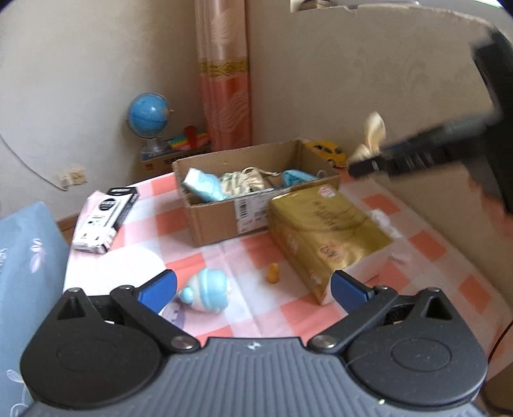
From the viewpoint of someone looking back toward the camera, is the blue-white toy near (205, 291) right of the gold tissue pack?

Yes.

Someone faces the lens and wants the gold tissue pack. Starting from the blue-white toy, which way should they reach, their right or left?

Left.

